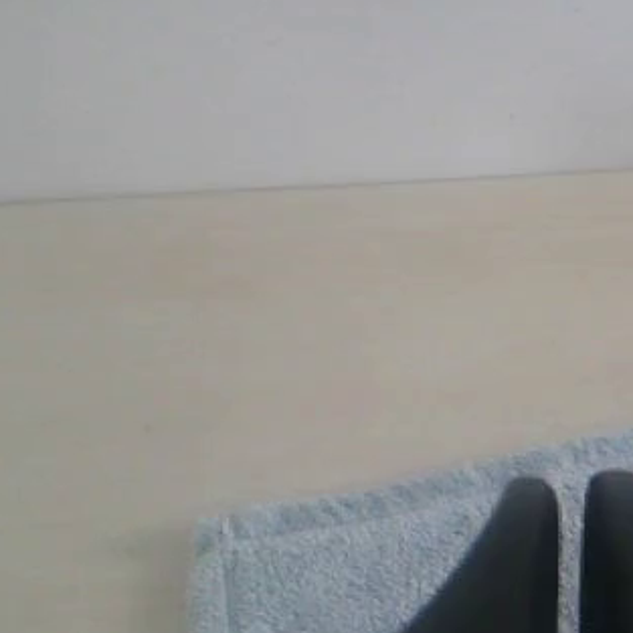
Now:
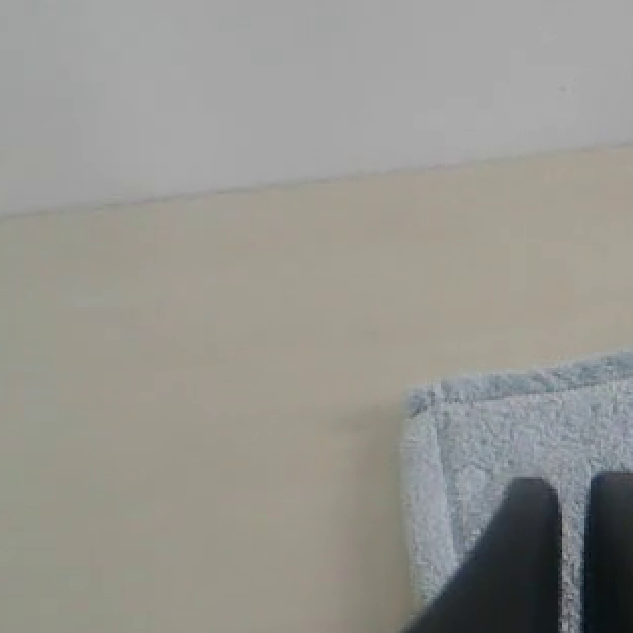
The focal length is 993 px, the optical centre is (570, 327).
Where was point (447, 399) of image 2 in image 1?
[237, 536]
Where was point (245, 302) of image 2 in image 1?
[16, 377]
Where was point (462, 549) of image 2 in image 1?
out of view
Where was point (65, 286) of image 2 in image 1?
out of view
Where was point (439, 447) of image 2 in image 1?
[226, 597]
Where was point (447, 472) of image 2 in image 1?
[233, 628]
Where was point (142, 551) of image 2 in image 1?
out of view
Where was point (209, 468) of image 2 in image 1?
out of view
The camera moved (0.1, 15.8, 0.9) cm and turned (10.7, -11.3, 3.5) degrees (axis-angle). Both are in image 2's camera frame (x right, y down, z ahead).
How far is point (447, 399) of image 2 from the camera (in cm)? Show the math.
Same point in image 1: (237, 536)
Lens distortion: small
Without the rotation = (237, 536) rotated by (-10.7, 11.3, -3.5) degrees = (450, 741)
Parallax in y = 741 − 399 = 342 px
Pixels from centre = 741 − 327 = 414 px
Depth = (focal length × move down − pixels from centre × move ahead) ÷ parallax = (993 × 15.8 − 414 × 0.9) ÷ 342 = (15689.4 − 372.6) ÷ 342 = 15316.8 ÷ 342 = 44.8 cm
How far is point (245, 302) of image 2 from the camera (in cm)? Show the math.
Same point in image 1: (16, 377)
Lens distortion: too large to triangulate
Depth ≈ 55.5 cm
